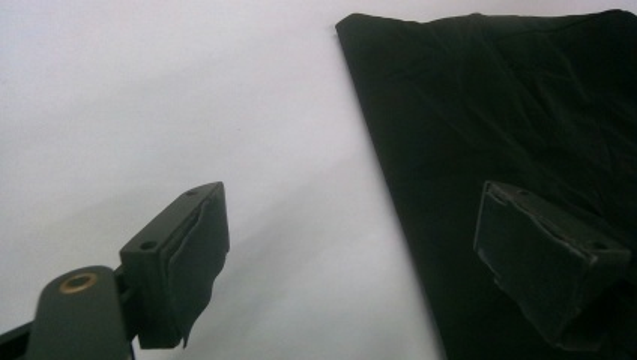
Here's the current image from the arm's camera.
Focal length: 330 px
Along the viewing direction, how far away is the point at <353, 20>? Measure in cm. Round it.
approx. 21 centimetres
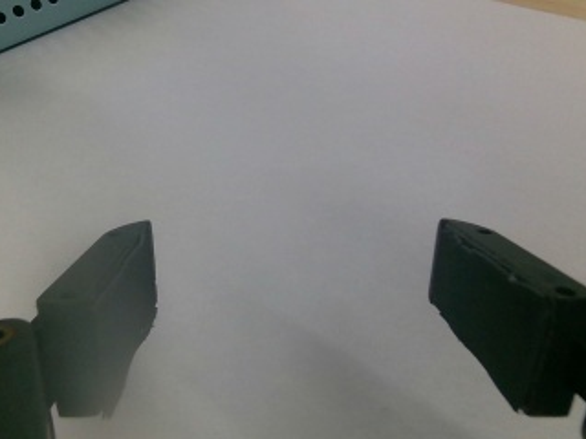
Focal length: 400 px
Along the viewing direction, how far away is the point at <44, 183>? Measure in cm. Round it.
approx. 20 centimetres
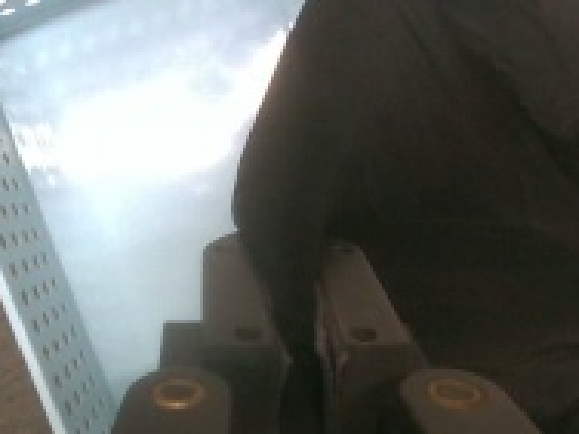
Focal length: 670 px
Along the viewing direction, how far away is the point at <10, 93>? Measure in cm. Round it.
approx. 37 centimetres
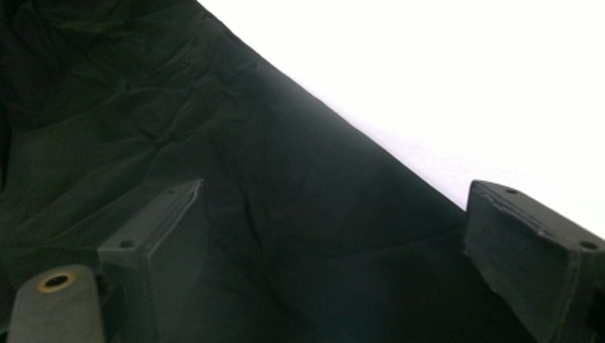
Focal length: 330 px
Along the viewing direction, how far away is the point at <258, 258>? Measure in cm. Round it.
approx. 14 centimetres
